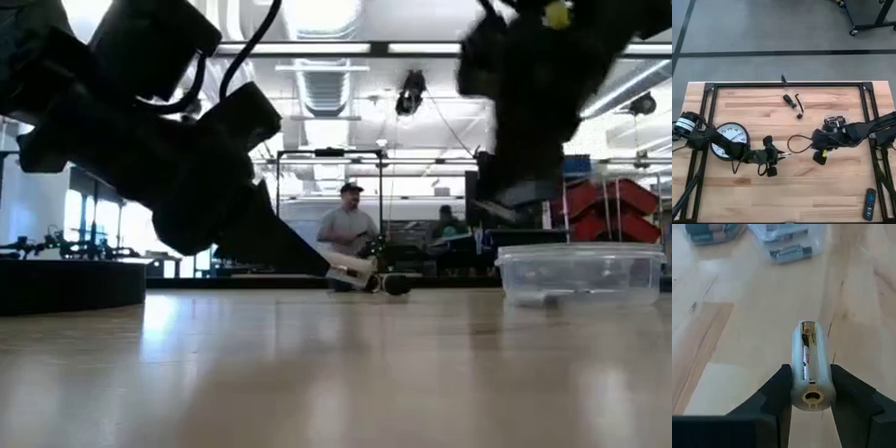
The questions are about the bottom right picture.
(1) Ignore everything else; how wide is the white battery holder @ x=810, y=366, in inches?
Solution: about 0.7in
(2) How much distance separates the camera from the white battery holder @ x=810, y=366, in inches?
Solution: about 3.8in
